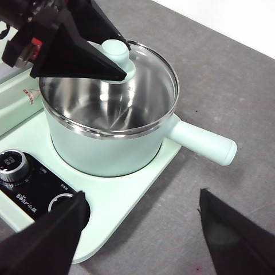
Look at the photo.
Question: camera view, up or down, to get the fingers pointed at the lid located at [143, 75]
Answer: Should be up.

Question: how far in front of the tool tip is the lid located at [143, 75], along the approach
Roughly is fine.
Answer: The lid located at [143, 75] is 0.22 m ahead.

